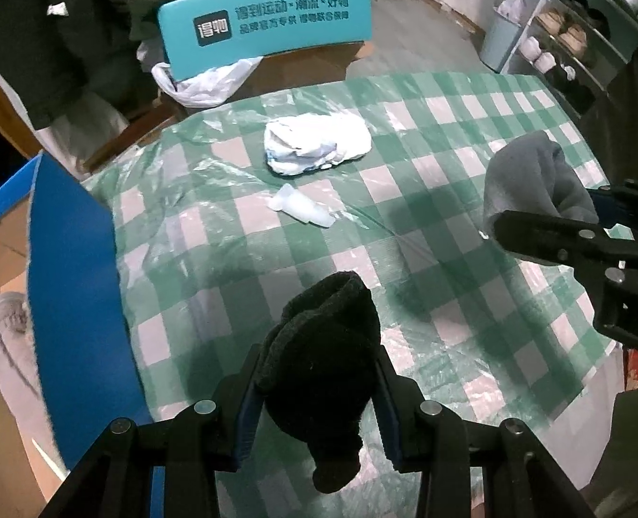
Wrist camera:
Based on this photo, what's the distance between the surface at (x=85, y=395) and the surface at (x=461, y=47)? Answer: Around 156.9 centimetres.
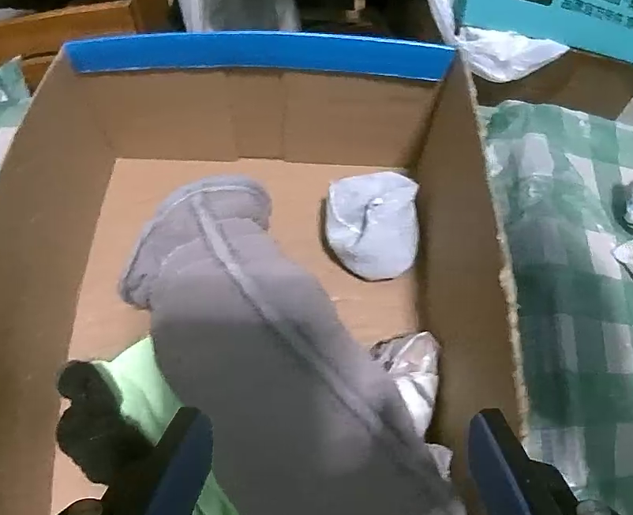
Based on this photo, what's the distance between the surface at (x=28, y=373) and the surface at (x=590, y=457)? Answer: Around 31.9 centimetres.
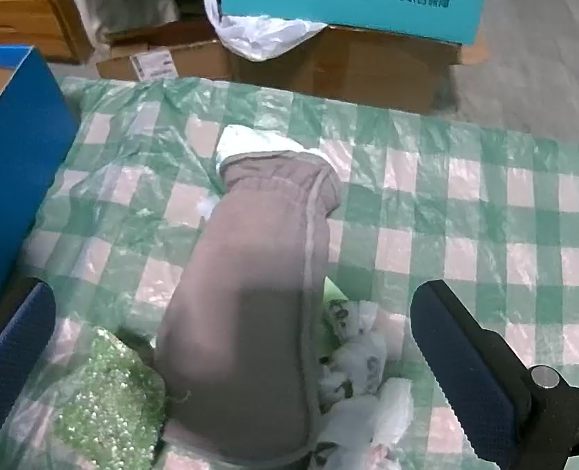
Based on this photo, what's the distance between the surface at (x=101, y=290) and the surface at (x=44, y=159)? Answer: Around 13.4 centimetres.
